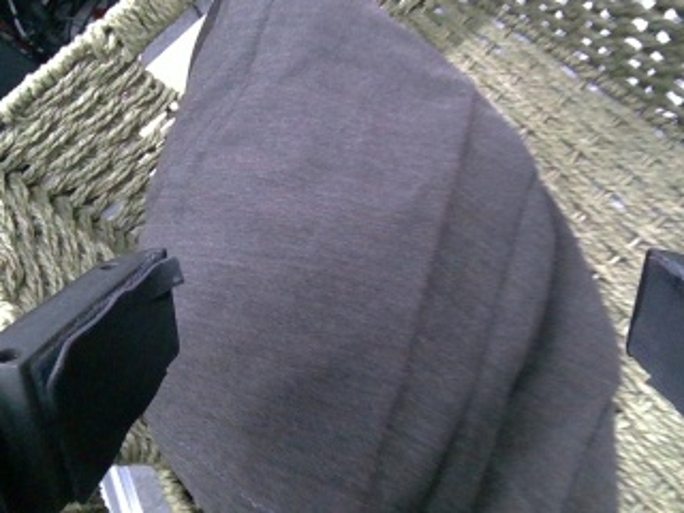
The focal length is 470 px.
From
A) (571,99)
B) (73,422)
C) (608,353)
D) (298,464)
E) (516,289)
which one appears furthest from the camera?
(571,99)

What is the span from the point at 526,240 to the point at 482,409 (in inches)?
2.34

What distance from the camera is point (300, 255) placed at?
13.4 centimetres

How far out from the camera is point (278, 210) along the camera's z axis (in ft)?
0.47

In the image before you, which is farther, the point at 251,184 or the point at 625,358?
the point at 625,358

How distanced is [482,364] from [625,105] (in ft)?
0.54

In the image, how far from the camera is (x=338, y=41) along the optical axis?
0.18 m

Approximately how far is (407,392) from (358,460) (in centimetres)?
2.0

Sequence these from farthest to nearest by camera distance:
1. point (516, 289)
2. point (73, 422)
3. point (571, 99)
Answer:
1. point (571, 99)
2. point (516, 289)
3. point (73, 422)

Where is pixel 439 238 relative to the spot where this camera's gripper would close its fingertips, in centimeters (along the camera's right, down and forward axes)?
(1.3, -0.7, 2.6)

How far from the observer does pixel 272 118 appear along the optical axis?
6.45 inches

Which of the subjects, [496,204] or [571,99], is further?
[571,99]

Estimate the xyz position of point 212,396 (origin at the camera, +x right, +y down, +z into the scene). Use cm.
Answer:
(-3.4, 3.7, 12.4)

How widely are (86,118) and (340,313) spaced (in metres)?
0.17

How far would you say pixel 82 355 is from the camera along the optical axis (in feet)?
0.22

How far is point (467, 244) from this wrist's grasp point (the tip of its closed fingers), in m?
0.04

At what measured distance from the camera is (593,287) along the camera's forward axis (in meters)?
0.18

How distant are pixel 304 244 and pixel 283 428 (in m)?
0.05

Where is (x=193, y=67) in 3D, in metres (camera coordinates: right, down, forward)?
(-0.065, -0.083, 0.208)

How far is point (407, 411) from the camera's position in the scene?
0.12 metres

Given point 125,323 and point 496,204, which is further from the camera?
point 496,204

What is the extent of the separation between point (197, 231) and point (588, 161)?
18.0 cm

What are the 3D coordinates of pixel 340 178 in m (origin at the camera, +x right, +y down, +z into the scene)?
(0.000, -0.025, 0.148)

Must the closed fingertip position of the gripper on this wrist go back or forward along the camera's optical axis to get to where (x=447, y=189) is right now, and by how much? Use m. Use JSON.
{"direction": "forward", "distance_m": 0.034}

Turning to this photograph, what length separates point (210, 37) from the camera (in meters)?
0.20

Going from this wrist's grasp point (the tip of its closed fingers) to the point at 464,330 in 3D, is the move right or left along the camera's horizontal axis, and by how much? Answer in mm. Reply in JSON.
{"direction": "right", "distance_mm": 20}

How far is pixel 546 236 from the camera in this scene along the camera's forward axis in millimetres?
160
